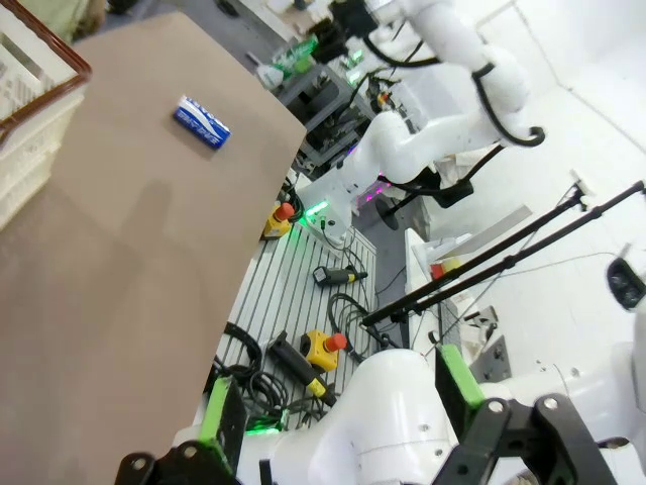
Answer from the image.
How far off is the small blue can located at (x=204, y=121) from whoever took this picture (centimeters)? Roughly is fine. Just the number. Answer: 74
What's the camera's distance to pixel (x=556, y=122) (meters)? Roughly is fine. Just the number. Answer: 2.45
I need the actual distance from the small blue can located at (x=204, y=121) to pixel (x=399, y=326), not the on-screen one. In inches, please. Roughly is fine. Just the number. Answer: 29
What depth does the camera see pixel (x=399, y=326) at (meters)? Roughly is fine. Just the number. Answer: 1.02
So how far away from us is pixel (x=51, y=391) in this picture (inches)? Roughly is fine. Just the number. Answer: 13
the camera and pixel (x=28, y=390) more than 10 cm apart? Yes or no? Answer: yes
